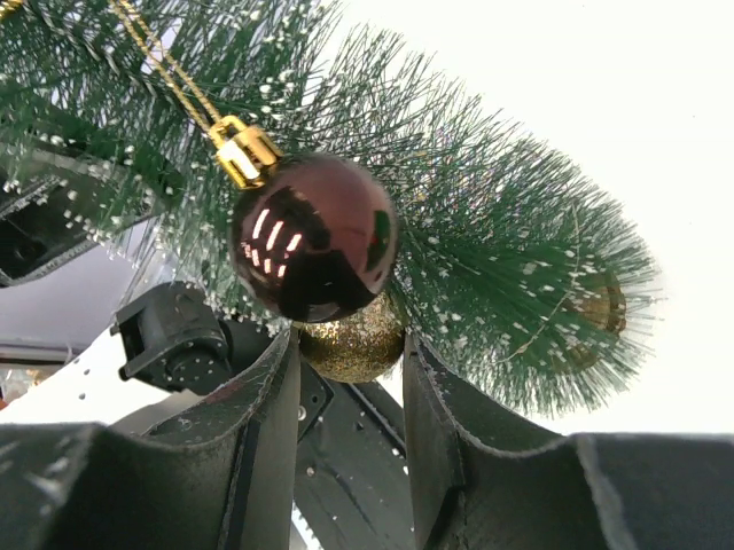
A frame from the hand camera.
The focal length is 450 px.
Query: A helper must lay a rope straight from the camera to one object. Which requires the shortest rope, the gold glitter ball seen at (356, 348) or the dark red bauble?
Result: The dark red bauble
Query: To make the gold glitter ball as far from the camera as the dark red bauble, which way would the gold glitter ball need to move, toward the camera or away from the camera?
Result: Toward the camera
Query: If a loop walks image rows from top to bottom, which of the dark red bauble or the gold glitter ball does it hit last?
Result: The gold glitter ball
